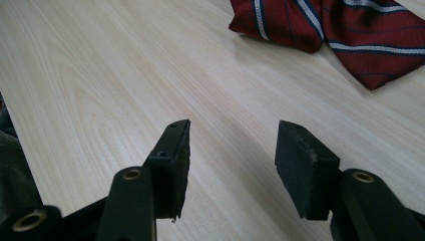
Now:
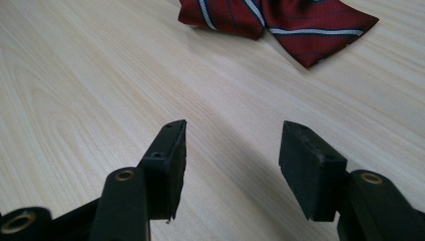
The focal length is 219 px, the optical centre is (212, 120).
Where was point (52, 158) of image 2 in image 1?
[94, 161]
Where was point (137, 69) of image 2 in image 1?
[181, 76]
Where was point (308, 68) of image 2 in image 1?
[372, 90]
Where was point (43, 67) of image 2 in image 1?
[86, 67]
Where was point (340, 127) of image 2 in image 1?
[407, 159]
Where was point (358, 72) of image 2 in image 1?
out of view
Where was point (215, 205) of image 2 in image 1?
[260, 230]
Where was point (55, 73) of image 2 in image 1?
[97, 74]
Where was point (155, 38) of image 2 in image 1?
[200, 44]
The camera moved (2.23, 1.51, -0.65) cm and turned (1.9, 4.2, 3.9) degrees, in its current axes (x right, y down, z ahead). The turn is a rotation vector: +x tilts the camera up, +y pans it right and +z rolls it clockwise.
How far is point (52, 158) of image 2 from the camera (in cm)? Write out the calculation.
In image 1: (94, 161)
Lens distortion: small
Corrected for the turn = (94, 161) rotated by (-1.9, -4.2, -3.9) degrees = (75, 179)
Shift in x = 75 - 52 = 23 px
Pixels from centre = 75 - 212 = -137 px
Depth = (focal length * move right - pixels from centre * move ahead) / shift = (219 * 2.23 - (-137) * (-0.65)) / 23 = (488.37 - 89.05) / 23 = 399.32 / 23 = 17.4 cm
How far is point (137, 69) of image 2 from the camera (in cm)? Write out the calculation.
In image 1: (181, 76)
Lens distortion: small
Corrected for the turn = (181, 76) rotated by (-1.9, -4.2, -3.9) degrees = (162, 86)
Shift in x = 162 - 137 = 25 px
Pixels from centre = 162 - 212 = -50 px
Depth = (focal length * move right - pixels from centre * move ahead) / shift = (219 * 2.23 - (-50) * (-0.65)) / 25 = (488.37 - 32.5) / 25 = 455.87 / 25 = 18.2 cm
